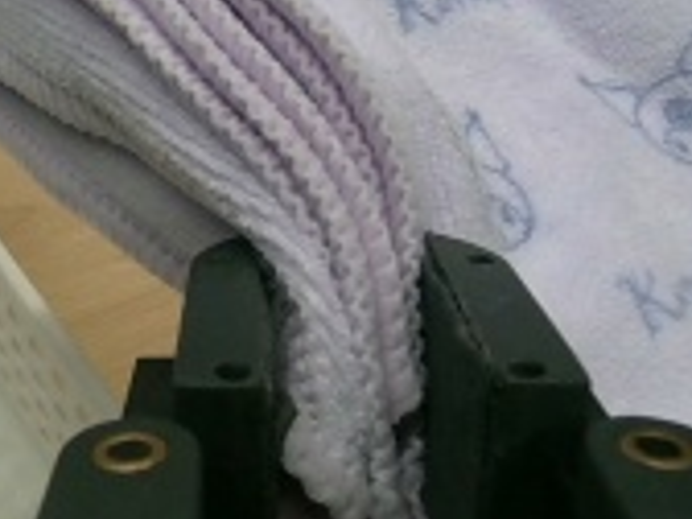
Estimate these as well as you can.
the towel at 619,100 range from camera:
0.160 meters
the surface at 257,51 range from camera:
0.097 meters
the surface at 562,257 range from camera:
0.134 meters
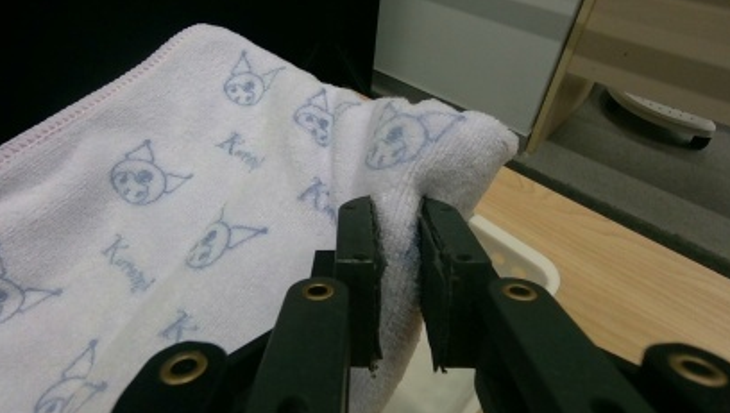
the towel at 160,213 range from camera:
0.131 meters
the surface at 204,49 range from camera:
0.163 meters
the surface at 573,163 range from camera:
1.393 meters
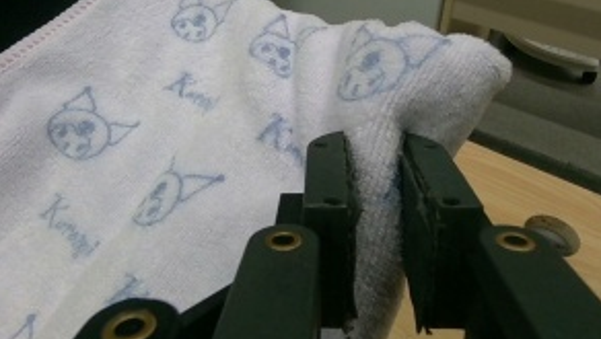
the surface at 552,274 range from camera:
0.060 meters
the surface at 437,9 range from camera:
1.372 meters
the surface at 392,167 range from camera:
0.094 meters
